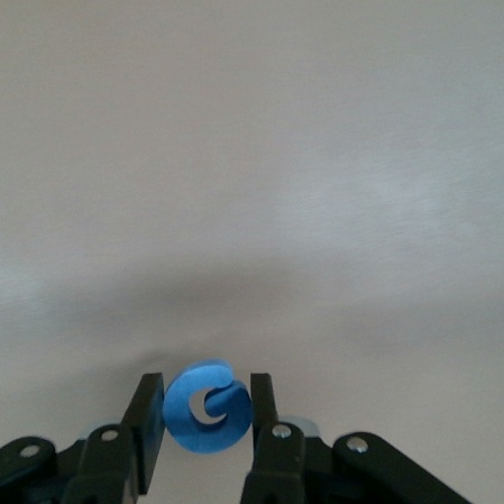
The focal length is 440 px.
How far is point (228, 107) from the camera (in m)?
0.26
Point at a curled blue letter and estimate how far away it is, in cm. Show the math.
Location: (228, 397)
Edges: (180, 373), (233, 444)
Span in pixels = sqrt((233 - 180)^2 + (444 - 373)^2) = 89 px
Real span: about 3.2 cm
Depth = focal length * real span / span in pixels = 440 * 3.2 / 89 = 15.8 cm
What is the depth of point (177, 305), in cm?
25.7
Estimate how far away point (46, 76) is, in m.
0.27
